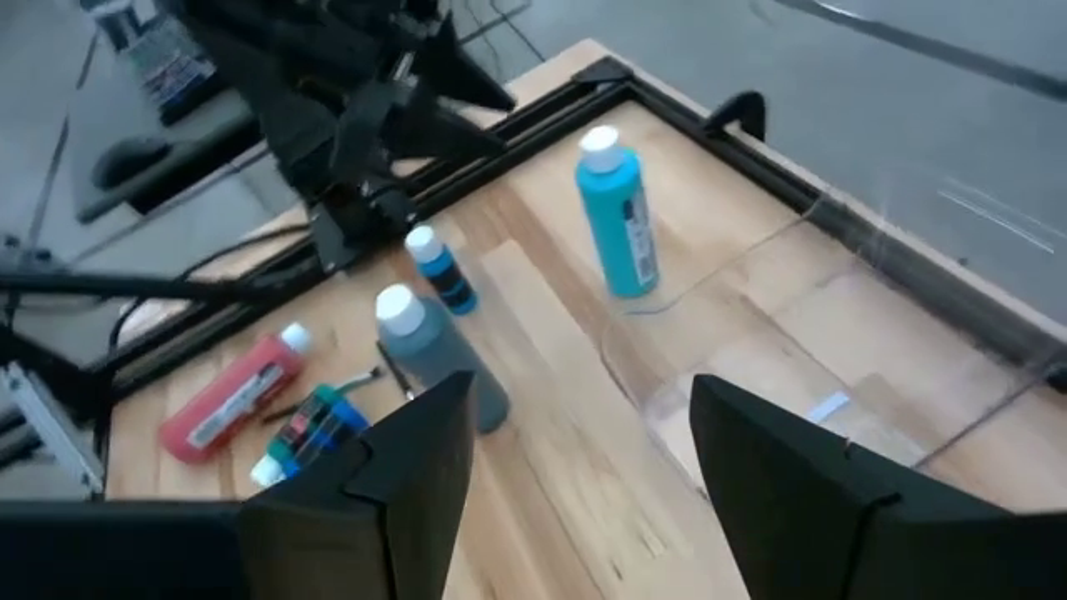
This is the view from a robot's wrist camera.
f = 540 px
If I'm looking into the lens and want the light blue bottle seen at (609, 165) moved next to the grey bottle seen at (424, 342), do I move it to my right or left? Right
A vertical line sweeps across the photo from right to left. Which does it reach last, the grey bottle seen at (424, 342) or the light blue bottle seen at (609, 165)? The grey bottle
